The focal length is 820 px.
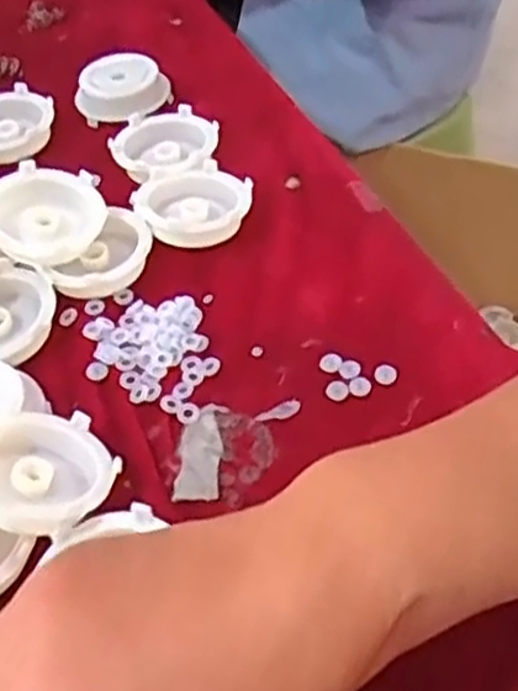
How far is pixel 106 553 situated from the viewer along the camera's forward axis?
22.1cm

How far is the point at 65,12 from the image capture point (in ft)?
1.951

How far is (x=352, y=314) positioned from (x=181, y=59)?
0.269m

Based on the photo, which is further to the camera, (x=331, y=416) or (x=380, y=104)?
(x=380, y=104)

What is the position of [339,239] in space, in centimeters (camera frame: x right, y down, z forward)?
(4.1, -5.3, 40.7)

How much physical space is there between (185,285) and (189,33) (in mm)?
257

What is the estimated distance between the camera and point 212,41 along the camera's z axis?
1.847 feet

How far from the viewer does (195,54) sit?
0.552 m

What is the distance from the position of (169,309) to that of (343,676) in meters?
0.217

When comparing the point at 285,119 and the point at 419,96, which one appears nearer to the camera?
the point at 285,119

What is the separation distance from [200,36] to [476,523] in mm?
441

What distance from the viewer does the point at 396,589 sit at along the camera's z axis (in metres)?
0.213

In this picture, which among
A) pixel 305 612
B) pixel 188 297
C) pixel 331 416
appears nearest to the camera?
pixel 305 612

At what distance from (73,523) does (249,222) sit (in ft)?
0.615

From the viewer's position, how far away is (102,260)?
0.417 metres

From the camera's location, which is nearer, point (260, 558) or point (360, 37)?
point (260, 558)

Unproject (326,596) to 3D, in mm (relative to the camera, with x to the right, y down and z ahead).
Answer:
(17, 62, 207)

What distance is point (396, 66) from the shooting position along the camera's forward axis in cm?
78.2

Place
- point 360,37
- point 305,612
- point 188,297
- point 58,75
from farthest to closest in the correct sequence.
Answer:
point 360,37
point 58,75
point 188,297
point 305,612

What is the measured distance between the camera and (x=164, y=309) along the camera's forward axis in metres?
0.388

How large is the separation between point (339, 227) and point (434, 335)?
0.083m

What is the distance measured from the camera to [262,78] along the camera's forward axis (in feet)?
1.703

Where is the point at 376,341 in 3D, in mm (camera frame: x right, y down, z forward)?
(53, -2, 365)
